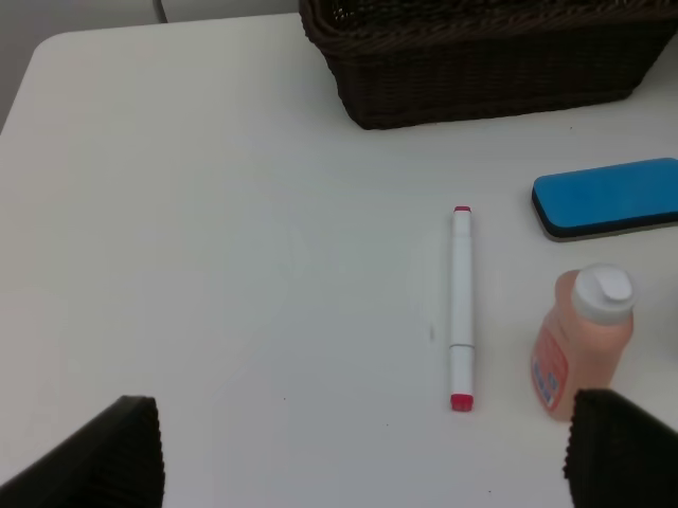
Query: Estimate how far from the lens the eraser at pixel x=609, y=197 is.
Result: about 456 mm
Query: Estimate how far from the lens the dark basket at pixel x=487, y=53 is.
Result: about 462 mm
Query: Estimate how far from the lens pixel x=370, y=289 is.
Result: about 433 mm
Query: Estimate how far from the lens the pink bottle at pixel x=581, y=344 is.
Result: about 308 mm
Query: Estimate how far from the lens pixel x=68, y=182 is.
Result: about 514 mm
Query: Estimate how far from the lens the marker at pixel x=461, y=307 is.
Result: about 408 mm
